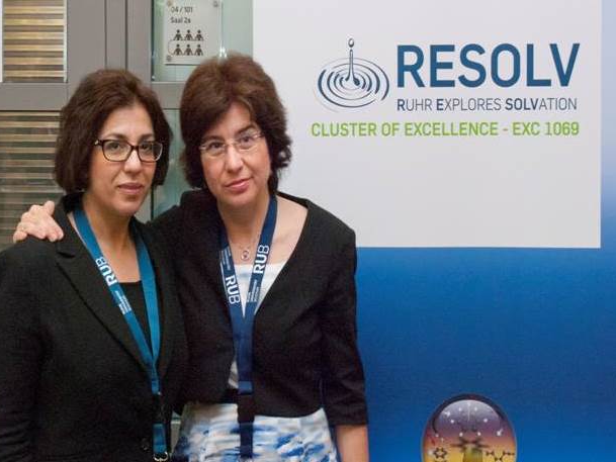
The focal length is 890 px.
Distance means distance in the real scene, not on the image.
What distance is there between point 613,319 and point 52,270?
78.6 inches

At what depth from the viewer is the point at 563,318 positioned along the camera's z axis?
3.16 meters

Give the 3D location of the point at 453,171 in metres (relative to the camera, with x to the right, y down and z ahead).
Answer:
(0.51, -0.21, 3.14)

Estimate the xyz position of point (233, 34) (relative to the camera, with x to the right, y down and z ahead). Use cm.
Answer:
(-27, -72, 324)

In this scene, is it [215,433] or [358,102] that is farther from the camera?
[358,102]

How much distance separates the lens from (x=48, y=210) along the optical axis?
231 centimetres

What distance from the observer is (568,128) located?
313 centimetres

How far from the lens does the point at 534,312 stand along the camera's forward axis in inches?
124

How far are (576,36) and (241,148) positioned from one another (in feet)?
4.70

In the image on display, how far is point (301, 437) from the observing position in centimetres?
240

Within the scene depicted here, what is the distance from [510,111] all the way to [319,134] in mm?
676

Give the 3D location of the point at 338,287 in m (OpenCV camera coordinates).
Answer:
(0.08, 0.16, 2.47)

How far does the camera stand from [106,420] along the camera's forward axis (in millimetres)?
2145

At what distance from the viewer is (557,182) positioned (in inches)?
123

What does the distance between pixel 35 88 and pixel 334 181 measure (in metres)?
1.19

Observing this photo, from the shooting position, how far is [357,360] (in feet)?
8.34

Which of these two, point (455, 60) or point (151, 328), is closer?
point (151, 328)

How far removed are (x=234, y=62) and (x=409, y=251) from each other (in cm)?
107

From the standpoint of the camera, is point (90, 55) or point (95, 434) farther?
point (90, 55)

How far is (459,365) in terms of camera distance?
10.4ft

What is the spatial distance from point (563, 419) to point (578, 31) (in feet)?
4.48
